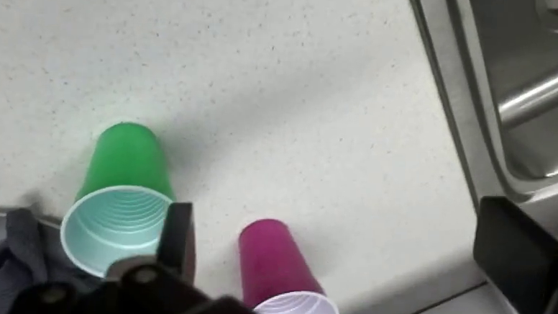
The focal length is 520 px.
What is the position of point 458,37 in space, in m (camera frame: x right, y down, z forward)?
(0.160, -0.108, 0.488)

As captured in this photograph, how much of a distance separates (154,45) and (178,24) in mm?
26

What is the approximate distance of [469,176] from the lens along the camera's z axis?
59.2 cm

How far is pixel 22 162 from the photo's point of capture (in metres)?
0.456

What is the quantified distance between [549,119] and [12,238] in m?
0.623

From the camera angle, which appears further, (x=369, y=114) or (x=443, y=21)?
(x=369, y=114)

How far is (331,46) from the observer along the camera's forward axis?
0.463m

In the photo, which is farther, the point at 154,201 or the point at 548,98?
the point at 548,98

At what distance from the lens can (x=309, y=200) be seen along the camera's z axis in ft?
1.830

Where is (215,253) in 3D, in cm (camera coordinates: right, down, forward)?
(-7.0, 10.5, 57.1)

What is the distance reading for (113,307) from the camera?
0.358ft

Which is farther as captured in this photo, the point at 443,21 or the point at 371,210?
the point at 371,210

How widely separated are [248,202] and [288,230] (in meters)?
0.062

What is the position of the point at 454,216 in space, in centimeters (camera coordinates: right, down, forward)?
(20.0, 6.8, 62.1)

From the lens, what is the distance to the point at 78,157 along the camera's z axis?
46.6cm

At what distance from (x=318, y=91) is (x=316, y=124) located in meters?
0.035

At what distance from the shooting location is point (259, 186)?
533 millimetres

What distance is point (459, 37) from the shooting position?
19.23 inches

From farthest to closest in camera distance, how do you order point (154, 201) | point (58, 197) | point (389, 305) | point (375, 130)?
point (389, 305) → point (375, 130) → point (58, 197) → point (154, 201)

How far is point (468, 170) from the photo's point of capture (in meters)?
0.583

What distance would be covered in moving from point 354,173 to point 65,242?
0.299 m

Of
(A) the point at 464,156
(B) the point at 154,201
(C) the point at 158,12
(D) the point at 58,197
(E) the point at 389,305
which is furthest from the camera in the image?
(E) the point at 389,305

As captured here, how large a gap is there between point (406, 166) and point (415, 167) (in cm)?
1.1
